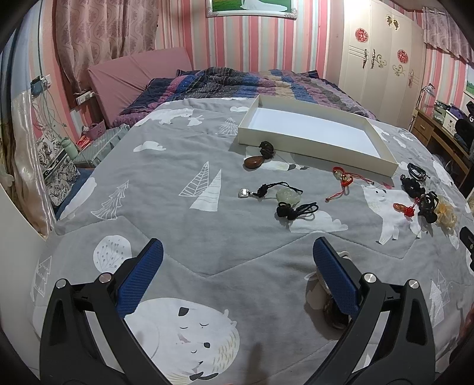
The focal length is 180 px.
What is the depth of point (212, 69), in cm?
172.5
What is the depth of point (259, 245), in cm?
19.5
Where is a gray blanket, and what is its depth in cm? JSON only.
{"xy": [233, 302], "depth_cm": 15.0}
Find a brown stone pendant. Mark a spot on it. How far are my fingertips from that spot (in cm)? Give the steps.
Where the fingertips would meet: at (235, 237), depth ~ 13.1 cm
Brown stone pendant: at (254, 162), depth ~ 28.6 cm
Forward = object depth - fingertip depth = 28.6 - 13.1 = 15.5 cm
Right of the fingertips ~ 2.9 cm
Down from the fingertips ~ -7.8 cm
Straight-line distance = sqrt(forward**2 + right**2 + down**2) = sqrt(15.5**2 + 2.9**2 + (-7.8)**2) = 17.6 cm
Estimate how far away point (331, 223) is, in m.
0.210
